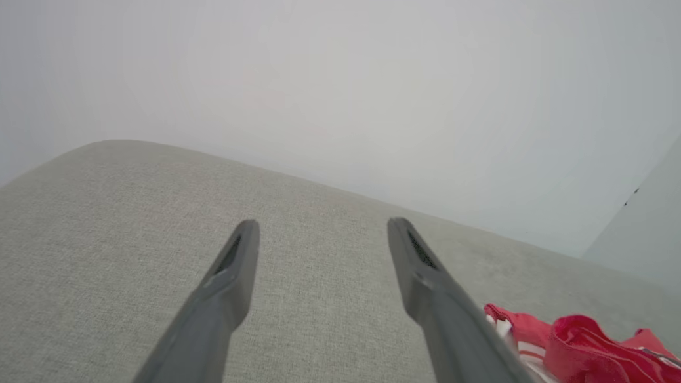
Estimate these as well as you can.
Given 40 cm, is the garment seen at column 602, row 373 nearer the camera than that?
(A) No (B) Yes
B
ok so the spot at column 407, row 337 and the spot at column 104, row 132, which one is further away from the camera in this shot
(A) the spot at column 407, row 337 (B) the spot at column 104, row 132
B
What's the distance to the spot at column 606, row 63 from the camera position?
(A) 58.4 cm (B) 32.4 cm (C) 18.0 cm (D) 10.0 cm
A
What depth does the camera see the spot at column 680, row 146 at?
(A) 34.6 cm (B) 50.4 cm (C) 107.0 cm (D) 73.4 cm
D
Is the spot at column 311, row 42 farther from the camera than the spot at column 625, row 192?
(A) No (B) Yes
A
Looking at this photo, what's the depth of the spot at column 433, row 326?
(A) 7.3 cm (B) 4.4 cm
A
